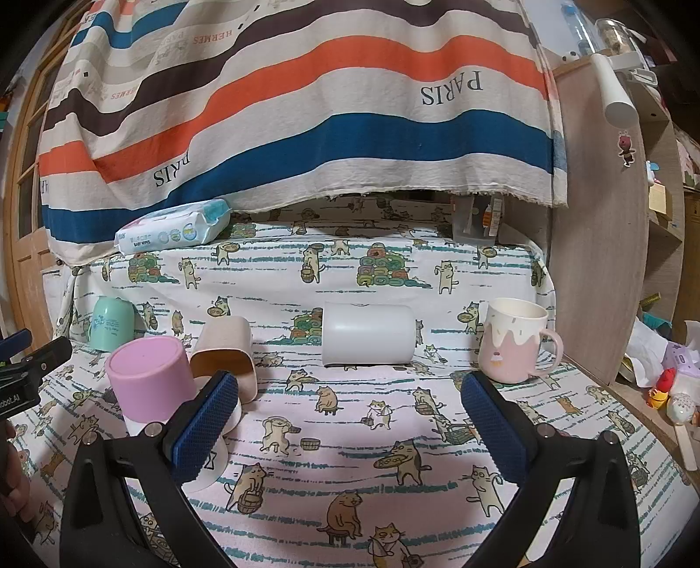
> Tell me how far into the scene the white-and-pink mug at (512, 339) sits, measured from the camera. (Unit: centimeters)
26.2 centimeters
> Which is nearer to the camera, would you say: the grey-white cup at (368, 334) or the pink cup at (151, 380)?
the pink cup
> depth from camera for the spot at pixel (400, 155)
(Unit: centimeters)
33.2 centimeters
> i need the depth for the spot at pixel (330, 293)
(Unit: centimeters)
38.3 centimeters
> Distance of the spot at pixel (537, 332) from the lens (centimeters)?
25.1 centimeters
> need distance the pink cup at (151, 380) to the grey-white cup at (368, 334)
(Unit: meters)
0.230 meters
